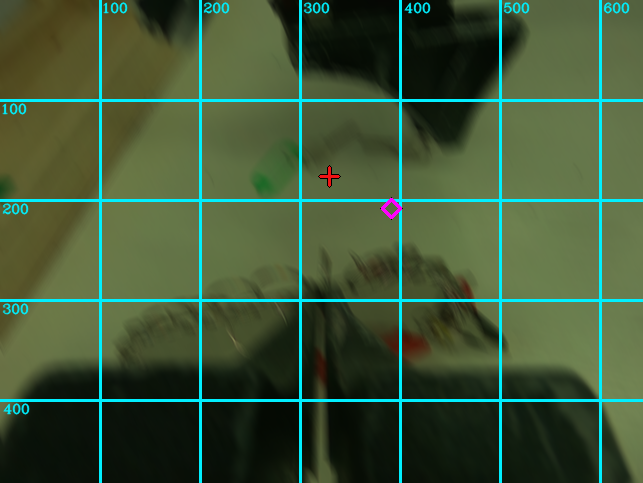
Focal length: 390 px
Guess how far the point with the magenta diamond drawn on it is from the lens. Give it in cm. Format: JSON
{"estimate_cm": 26.3}
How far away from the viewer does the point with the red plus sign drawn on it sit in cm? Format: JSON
{"estimate_cm": 29.0}
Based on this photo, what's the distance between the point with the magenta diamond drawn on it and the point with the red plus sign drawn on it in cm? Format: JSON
{"estimate_cm": 5.6}
